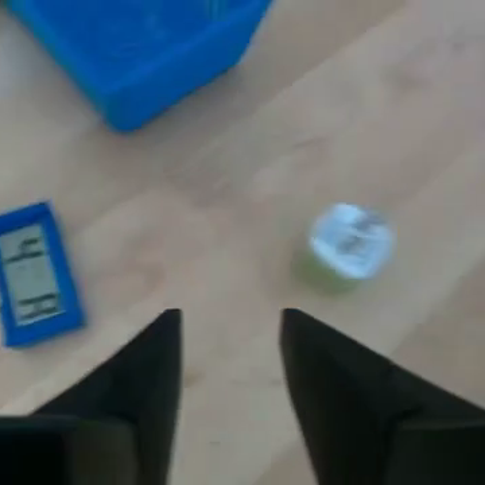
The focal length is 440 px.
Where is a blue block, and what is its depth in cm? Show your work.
Pixel: (30, 274)
Edges: (10, 212), (47, 339)
Size in the image = √((47 - 10)² + (339 - 212)²) = 132 px
Actual size ≈ 6.5 cm
Distance = focal length × actual size / size in the image = 440 × 6.5 / 132 = 21.7 cm
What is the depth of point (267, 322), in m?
0.205
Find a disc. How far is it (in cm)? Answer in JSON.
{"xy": [349, 245], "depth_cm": 18.4}
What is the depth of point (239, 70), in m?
0.251
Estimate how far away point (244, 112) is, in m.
0.242
